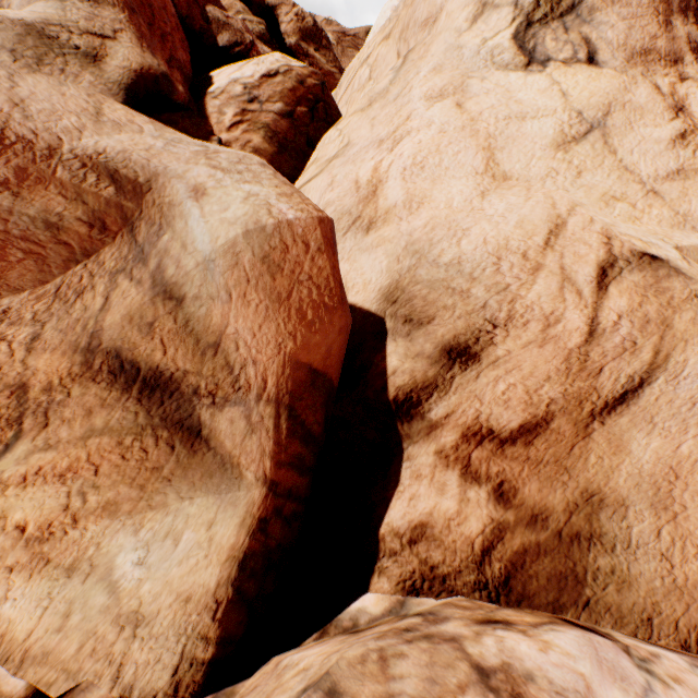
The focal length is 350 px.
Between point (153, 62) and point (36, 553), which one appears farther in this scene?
point (153, 62)

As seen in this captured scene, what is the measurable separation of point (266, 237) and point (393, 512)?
3.23 meters

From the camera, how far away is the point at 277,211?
11.3 feet

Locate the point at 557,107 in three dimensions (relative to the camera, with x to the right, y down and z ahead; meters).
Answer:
(3.32, -3.84, 5.55)

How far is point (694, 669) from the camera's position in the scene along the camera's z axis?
2799 millimetres

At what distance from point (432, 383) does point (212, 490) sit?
8.17ft

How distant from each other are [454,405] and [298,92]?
7.43 meters

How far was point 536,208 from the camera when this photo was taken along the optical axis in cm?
435

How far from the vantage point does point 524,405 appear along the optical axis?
3682mm

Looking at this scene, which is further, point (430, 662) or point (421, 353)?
point (421, 353)

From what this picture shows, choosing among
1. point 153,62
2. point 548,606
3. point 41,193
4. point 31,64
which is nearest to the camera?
point 548,606

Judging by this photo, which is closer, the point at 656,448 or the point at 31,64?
the point at 656,448

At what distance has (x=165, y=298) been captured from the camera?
3.50 meters

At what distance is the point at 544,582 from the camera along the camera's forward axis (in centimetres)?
344

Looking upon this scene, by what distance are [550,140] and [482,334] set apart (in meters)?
3.68

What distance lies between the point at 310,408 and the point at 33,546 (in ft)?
8.83

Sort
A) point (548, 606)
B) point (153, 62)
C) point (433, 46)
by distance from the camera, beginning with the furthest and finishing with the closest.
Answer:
point (433, 46) > point (153, 62) > point (548, 606)

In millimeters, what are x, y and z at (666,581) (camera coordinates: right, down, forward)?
(3037, 2224, 3334)

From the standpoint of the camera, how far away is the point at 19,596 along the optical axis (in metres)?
2.95

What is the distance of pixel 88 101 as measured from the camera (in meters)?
4.15

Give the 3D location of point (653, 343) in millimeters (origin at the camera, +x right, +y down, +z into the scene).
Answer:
(3194, -63, 3656)

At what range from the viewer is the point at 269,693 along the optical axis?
250 centimetres

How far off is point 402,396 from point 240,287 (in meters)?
2.06
